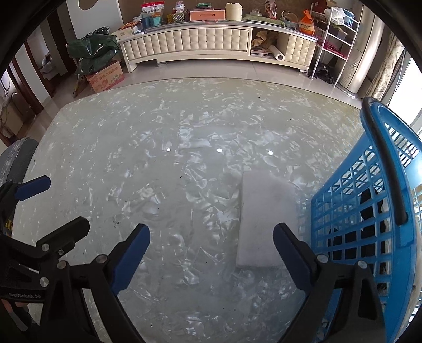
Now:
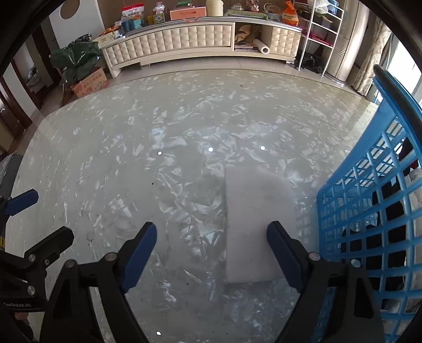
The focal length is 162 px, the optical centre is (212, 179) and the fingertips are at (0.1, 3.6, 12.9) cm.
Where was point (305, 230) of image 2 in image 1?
[304, 226]
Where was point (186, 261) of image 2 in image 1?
[206, 243]
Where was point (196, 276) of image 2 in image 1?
[213, 256]
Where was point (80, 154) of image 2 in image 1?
[107, 145]
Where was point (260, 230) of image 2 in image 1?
[267, 223]
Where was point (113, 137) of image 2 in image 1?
[141, 132]
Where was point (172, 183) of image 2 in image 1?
[198, 178]
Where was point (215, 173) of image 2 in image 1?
[234, 173]
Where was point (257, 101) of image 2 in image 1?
[272, 113]
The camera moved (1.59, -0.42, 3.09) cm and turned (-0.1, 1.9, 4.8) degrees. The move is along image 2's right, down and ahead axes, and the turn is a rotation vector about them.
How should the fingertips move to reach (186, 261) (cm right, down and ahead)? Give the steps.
Same point in image 1: (206, 243)
Lens distortion: too large to triangulate
Depth: about 12.0 cm
Right of the camera: about -2.1 cm
Down from the camera: about 6.7 cm
Offset = (right, down, depth) - fingertips = (-2.1, 6.7, 12.0) - (0.1, 3.6, 12.9) = (-2.2, 3.1, -0.9) cm
Is that point where the fingertips would close? no
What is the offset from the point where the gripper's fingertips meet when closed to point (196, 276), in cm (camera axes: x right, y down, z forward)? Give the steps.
Same point in image 1: (213, 256)
Lens distortion: too large to triangulate
Depth: about 11.4 cm
Right of the camera: about -1.3 cm
Down from the camera: about 7.8 cm
Offset = (right, down, depth) - fingertips = (-1.3, 7.8, 11.4) - (0.1, 3.6, 12.9) = (-1.4, 4.2, -1.5) cm
Is that point where the fingertips would close? no
